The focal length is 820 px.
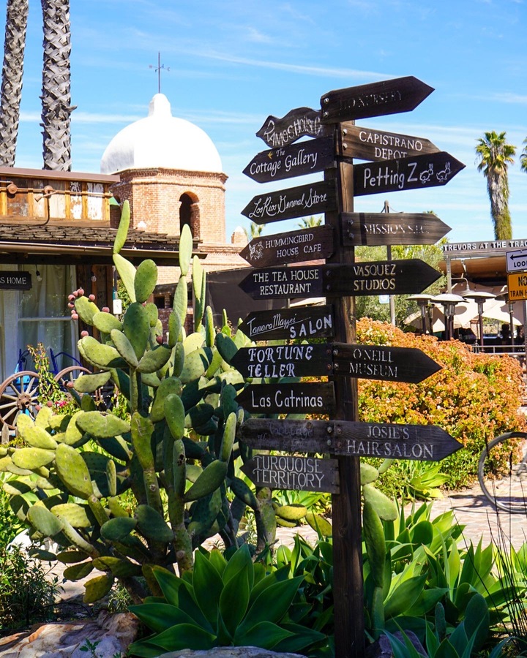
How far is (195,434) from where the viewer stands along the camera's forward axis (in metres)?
6.48

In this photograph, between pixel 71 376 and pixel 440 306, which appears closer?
pixel 71 376

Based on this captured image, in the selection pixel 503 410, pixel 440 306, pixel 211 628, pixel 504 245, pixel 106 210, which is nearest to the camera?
pixel 211 628

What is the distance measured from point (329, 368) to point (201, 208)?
33.0 m

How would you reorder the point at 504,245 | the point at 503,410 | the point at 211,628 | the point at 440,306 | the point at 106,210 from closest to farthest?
the point at 211,628, the point at 503,410, the point at 106,210, the point at 504,245, the point at 440,306

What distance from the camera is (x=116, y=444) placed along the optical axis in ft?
16.5

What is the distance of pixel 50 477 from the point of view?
510 cm

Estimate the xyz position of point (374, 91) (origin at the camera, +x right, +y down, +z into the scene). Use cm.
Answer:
(55, -117, 404)

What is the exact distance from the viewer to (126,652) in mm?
4148

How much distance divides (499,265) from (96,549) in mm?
28066

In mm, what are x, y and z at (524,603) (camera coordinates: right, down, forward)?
(1373, 1446, 4297)

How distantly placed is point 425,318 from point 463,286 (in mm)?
5405

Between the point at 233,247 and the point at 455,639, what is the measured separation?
107 ft

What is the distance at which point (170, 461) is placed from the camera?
176 inches

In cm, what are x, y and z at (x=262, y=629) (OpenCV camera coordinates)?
(-1, 140, 379)

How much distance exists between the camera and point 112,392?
39.3 feet

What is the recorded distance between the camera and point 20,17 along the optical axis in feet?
60.0

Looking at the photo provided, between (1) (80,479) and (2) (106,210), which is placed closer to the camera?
(1) (80,479)

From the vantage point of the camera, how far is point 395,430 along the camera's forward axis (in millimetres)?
3738

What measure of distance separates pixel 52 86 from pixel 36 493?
40.2 ft

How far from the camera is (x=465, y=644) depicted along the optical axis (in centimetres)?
366

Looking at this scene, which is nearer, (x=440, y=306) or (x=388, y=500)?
(x=388, y=500)

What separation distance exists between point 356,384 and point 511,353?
1698 centimetres
